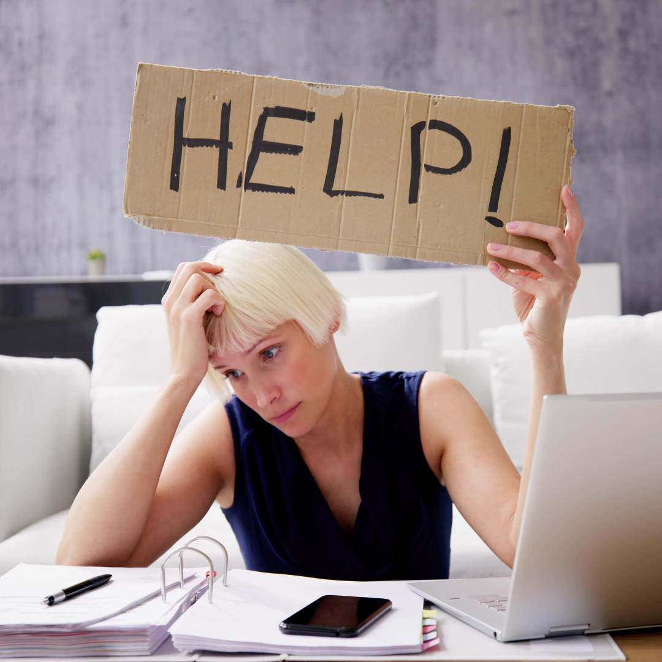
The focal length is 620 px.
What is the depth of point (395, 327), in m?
1.921
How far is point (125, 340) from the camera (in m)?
1.954
